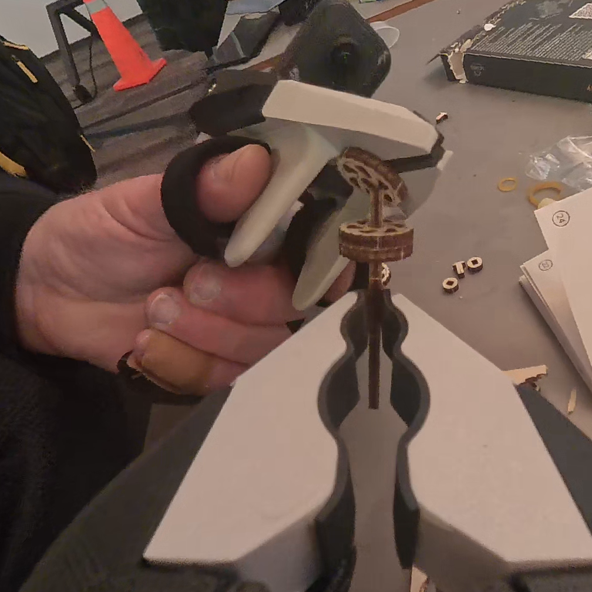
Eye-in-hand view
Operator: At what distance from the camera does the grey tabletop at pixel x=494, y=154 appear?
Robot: Depth: 316 millimeters.
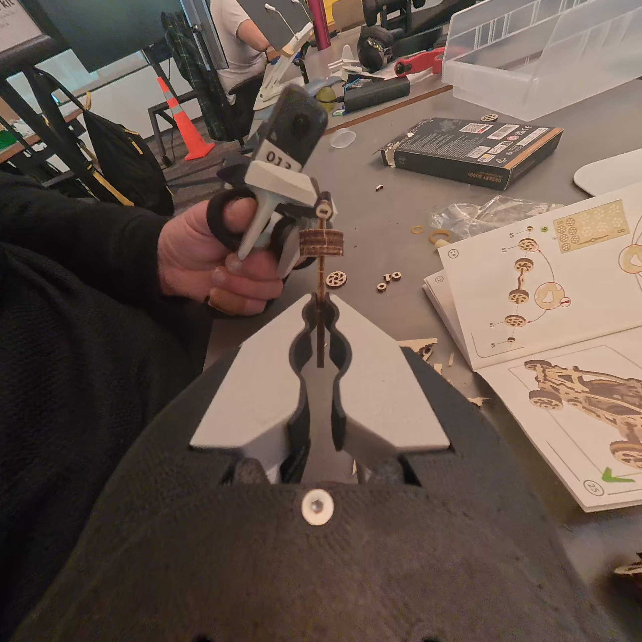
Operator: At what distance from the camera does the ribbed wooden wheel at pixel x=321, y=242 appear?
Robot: Depth: 124 millimeters.
